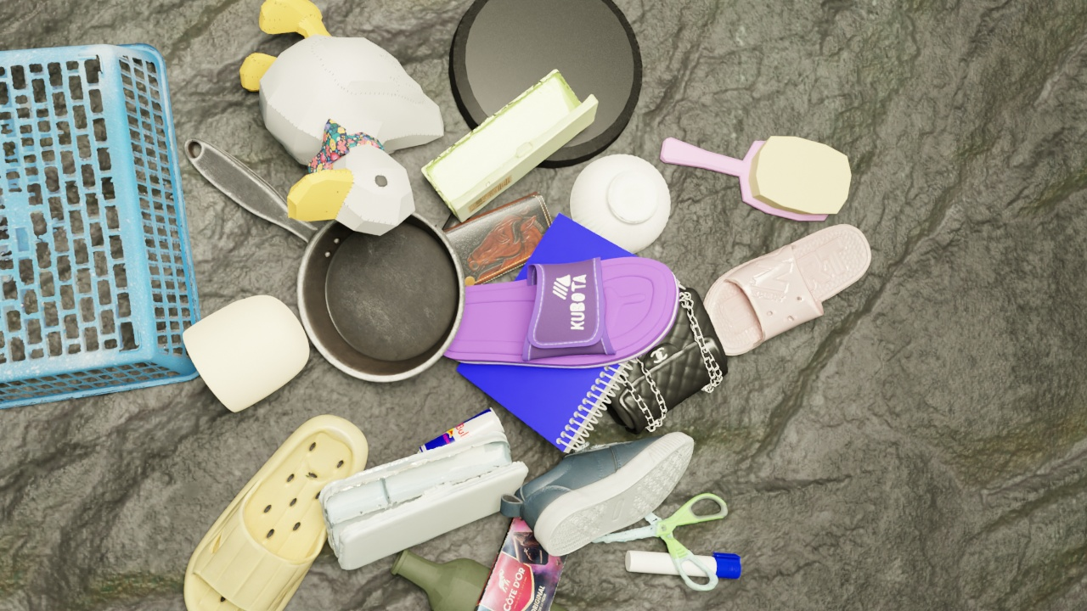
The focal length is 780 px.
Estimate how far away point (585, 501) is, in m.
0.81
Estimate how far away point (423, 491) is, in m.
0.78
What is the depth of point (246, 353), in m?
0.75
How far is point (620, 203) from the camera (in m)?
0.85
